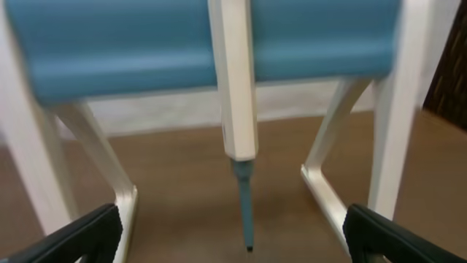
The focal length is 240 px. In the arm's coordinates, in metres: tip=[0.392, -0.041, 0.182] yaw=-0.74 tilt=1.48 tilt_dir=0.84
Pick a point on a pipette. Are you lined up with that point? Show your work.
Pipette: at (237, 109)
Going straight down, the gripper lands: below the picture
Error right in the picture: about 0.001 m
Error up in the picture: about 0.086 m
Picture right, in the arm's axes = (cos(yaw), sin(yaw)) = (cos(-0.74), sin(-0.74)) = (0.738, -0.674)
Picture up, in the arm's axes = (-sin(yaw), cos(yaw)) = (0.674, 0.738)
Move = error right * picture right + error up * picture up = 0.001 * (0.738, -0.674) + 0.086 * (0.674, 0.738) = (0.059, 0.063) m
Goal = tip + move = (0.392, -0.041) + (0.059, 0.063) = (0.451, 0.022) m
Distance to move = sqrt(0.059^2 + 0.063^2) = 0.086 m
Lined up (within 0.02 m)? 0.086 >= 0.02, so no
